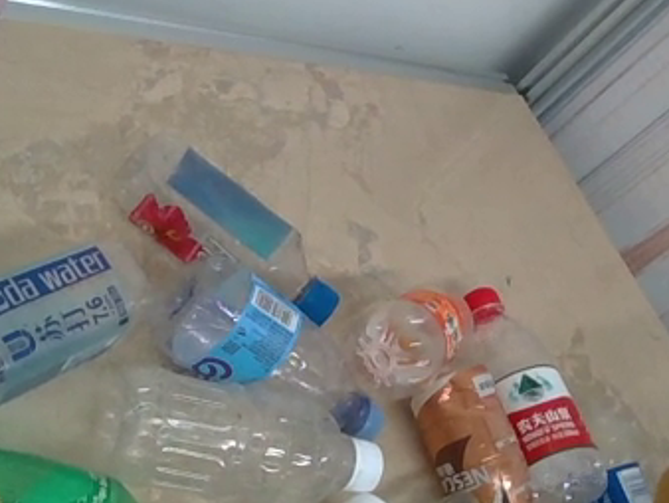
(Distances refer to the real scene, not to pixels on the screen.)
Report the point-to-point distance between point (238, 454) and point (539, 385). A rough figure will do.
Answer: Approximately 25 centimeters.
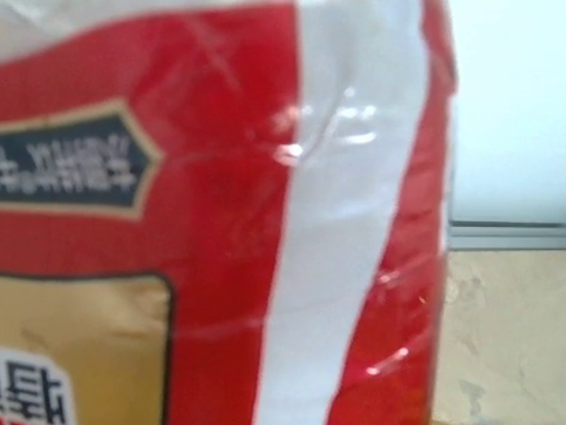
Report the point-to-point distance between point (477, 212) and point (491, 33). A rough figure will do.
Answer: Approximately 34 centimeters.
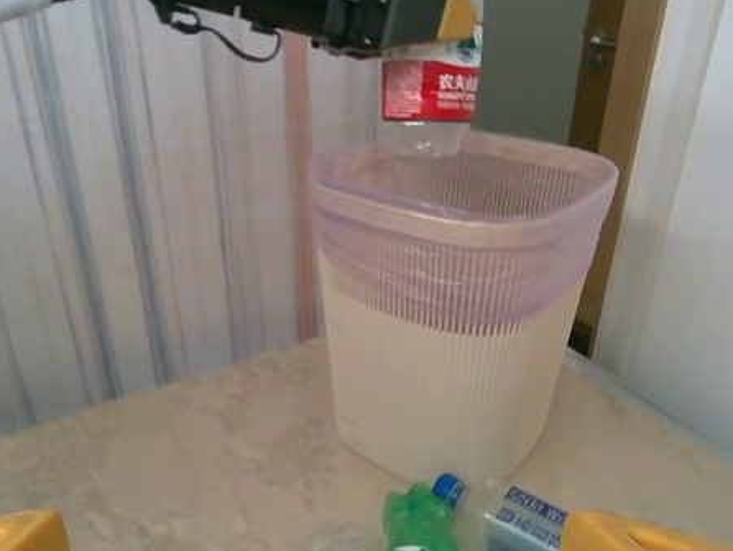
Report the point-to-point distance between point (122, 361) and point (212, 61). A rough figure will do.
Answer: Approximately 40 centimeters.
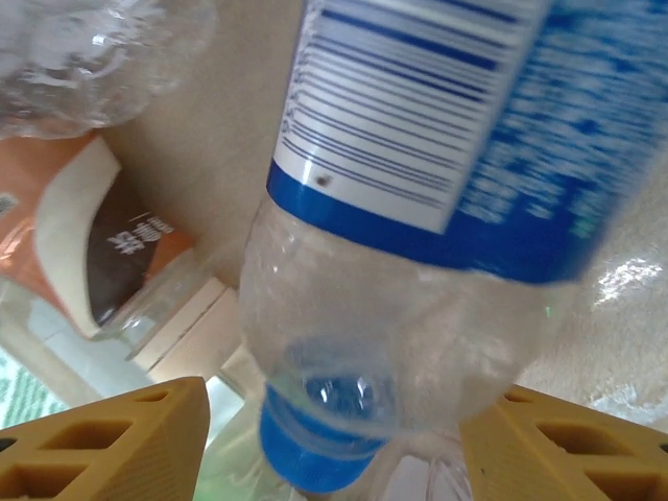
Report the point-to-point distance between point (630, 291) and point (26, 200). A rough figure will do.
Answer: Approximately 14 centimeters.
